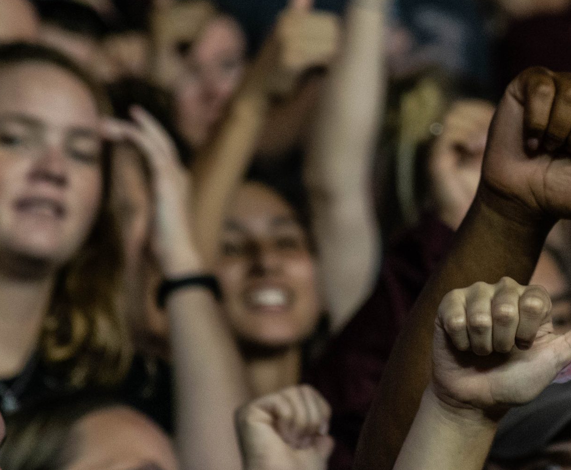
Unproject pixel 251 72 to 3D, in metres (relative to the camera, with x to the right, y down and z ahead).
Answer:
(-0.09, -0.45, 10.05)

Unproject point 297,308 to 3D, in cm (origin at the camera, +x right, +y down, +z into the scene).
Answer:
(3, 19, 949)

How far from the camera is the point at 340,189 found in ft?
32.6

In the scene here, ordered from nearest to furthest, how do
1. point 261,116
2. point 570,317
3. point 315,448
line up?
point 315,448 → point 570,317 → point 261,116

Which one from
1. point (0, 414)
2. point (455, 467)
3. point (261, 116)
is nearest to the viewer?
point (455, 467)

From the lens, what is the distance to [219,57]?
1133 cm

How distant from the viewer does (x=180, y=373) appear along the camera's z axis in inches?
328

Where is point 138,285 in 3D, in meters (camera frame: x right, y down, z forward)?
(-0.38, 0.13, 9.42)

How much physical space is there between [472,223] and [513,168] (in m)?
0.13

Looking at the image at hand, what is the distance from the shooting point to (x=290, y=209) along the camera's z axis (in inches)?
389

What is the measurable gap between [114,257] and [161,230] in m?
0.21

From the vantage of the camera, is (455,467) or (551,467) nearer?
(455,467)

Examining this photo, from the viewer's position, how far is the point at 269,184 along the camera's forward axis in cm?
1035

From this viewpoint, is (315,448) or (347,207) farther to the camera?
(347,207)

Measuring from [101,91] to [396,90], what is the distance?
160cm

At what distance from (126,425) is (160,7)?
13.8ft

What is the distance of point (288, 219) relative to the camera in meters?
9.81

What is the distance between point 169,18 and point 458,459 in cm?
690

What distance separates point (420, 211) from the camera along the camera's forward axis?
9.76 meters

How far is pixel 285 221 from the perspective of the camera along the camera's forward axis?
32.1 feet

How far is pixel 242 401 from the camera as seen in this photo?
8.28m

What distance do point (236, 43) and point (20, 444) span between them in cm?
424

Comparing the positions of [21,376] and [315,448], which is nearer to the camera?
[315,448]
